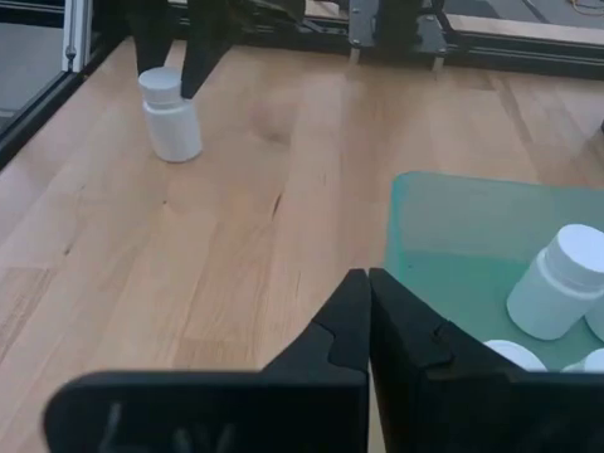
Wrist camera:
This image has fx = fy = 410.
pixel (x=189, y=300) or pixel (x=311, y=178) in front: Pixel (x=189, y=300).
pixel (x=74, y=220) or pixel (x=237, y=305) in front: Pixel (x=237, y=305).
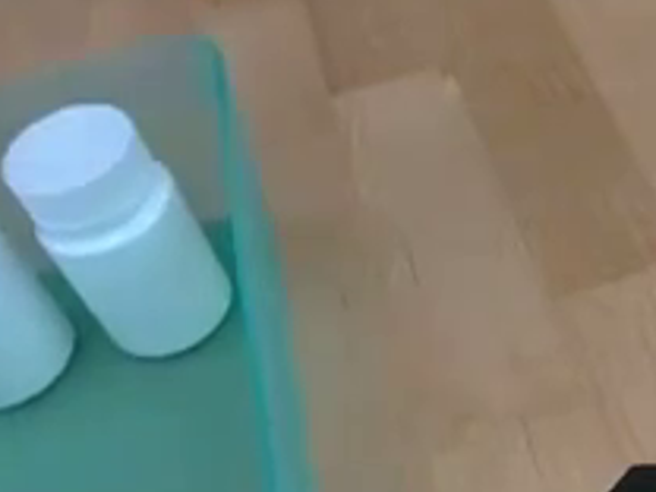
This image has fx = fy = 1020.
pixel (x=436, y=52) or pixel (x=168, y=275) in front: Pixel (x=168, y=275).
